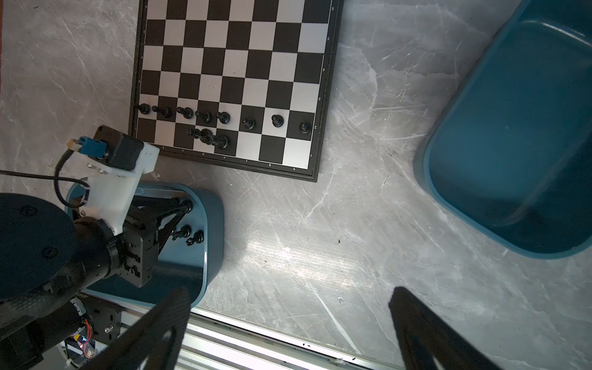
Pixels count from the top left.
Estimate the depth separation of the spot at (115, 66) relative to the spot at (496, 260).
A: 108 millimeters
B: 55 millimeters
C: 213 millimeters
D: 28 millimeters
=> A
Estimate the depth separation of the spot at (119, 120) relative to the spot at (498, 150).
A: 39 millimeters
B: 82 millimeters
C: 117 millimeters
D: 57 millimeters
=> C
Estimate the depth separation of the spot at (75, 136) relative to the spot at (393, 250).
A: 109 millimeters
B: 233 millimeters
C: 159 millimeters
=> A
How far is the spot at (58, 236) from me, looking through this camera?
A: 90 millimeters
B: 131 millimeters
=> B
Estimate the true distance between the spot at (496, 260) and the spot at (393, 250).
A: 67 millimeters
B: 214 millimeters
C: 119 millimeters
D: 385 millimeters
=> C
